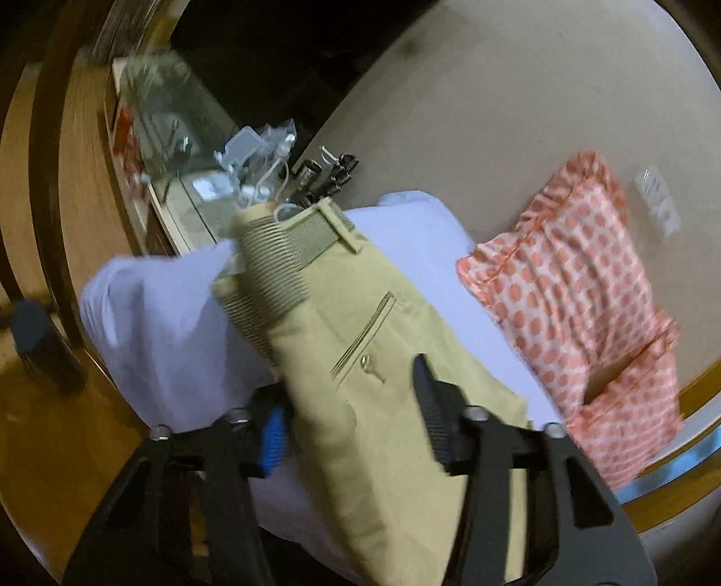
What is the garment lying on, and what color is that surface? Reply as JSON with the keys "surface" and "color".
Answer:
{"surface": "cloth cover", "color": "lavender"}
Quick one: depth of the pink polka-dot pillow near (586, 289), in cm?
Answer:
41.7 centimeters
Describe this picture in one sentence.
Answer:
A gripper's dark fingers are over a khaki garment with a striped waistband, lying on a lavender cover near ruffled polka-dot pillows, with a cluttered glass-topped table beyond.
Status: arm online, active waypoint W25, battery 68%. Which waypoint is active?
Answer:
The active waypoint is W25.
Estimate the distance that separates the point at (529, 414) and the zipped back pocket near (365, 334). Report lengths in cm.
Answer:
35.2 centimeters
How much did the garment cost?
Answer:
I can't tell its price from a photo.
